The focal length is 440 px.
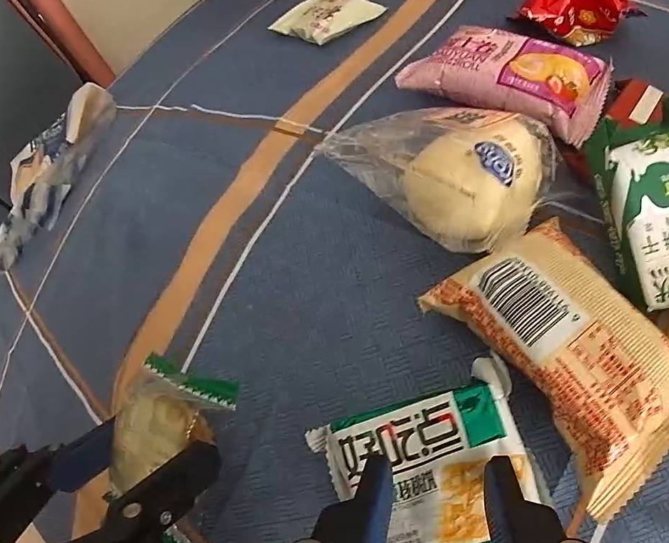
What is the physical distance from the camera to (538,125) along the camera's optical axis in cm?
14.9

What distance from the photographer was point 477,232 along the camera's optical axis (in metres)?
0.146

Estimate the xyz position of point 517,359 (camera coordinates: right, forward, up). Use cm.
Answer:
(5.5, 12.1, -2.6)

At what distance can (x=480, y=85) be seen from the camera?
19.5 cm

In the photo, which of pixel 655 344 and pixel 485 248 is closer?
pixel 655 344

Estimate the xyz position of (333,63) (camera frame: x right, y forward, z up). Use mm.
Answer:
(-8, 292, 151)

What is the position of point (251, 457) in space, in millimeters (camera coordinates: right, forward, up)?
(-38, 175, -77)

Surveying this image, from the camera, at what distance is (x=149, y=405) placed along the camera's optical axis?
0.168m

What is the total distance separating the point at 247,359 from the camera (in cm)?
19.8

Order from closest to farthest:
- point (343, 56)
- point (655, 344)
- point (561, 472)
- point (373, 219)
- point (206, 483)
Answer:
point (655, 344) → point (561, 472) → point (206, 483) → point (373, 219) → point (343, 56)

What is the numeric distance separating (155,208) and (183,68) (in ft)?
0.678

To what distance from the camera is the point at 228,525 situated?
16.4cm

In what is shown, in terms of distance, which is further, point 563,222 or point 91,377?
point 91,377

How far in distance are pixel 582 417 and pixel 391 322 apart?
0.090 m

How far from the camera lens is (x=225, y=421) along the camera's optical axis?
0.188 meters

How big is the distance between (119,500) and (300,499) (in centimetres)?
7.3

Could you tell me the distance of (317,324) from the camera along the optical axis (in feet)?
0.630

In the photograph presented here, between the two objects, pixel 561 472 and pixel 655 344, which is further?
pixel 561 472

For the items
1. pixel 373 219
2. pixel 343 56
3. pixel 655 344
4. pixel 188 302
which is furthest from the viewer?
pixel 343 56

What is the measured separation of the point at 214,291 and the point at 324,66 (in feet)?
0.582

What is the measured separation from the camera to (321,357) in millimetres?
183

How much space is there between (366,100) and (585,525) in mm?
247

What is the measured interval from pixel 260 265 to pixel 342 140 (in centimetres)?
7.9
